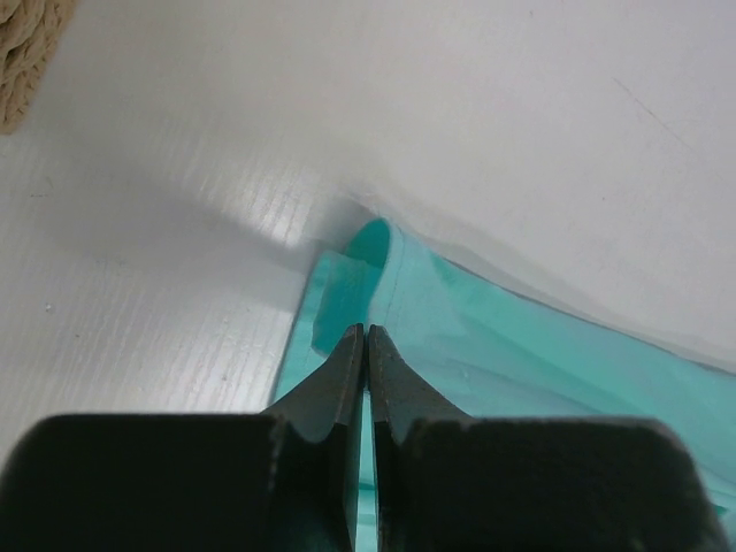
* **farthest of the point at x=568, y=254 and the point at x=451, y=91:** The point at x=568, y=254
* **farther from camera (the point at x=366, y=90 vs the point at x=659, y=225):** The point at x=659, y=225
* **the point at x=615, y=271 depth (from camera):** 28 cm
